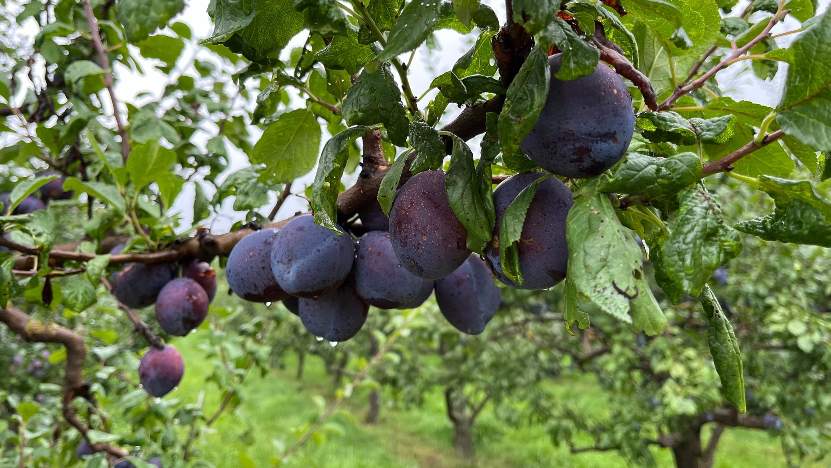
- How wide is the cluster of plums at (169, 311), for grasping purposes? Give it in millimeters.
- approximately 73 millimeters
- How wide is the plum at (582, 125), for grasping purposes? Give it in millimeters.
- approximately 45 millimeters
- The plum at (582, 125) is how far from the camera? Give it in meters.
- approximately 0.219 meters
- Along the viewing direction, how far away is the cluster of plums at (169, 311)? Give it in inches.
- approximately 17.3 inches
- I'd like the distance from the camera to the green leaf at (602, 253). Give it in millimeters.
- approximately 206 millimeters
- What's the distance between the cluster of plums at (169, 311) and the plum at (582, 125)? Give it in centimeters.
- approximately 34.9 centimeters
